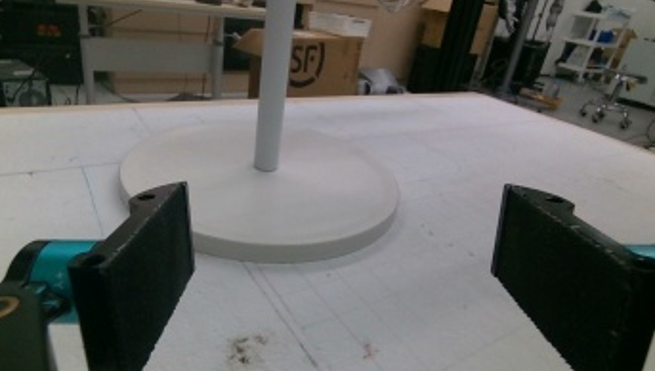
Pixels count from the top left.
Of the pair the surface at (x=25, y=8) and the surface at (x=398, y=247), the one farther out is the surface at (x=25, y=8).
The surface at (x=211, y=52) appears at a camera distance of 78.4 in.
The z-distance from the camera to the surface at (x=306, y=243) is 9.5 in.
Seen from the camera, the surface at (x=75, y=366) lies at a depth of 6.2 in.
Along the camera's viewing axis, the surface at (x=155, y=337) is 3.1 in out.
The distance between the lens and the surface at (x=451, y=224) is 12.4 in.
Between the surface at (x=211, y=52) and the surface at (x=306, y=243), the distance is 77.1 in.
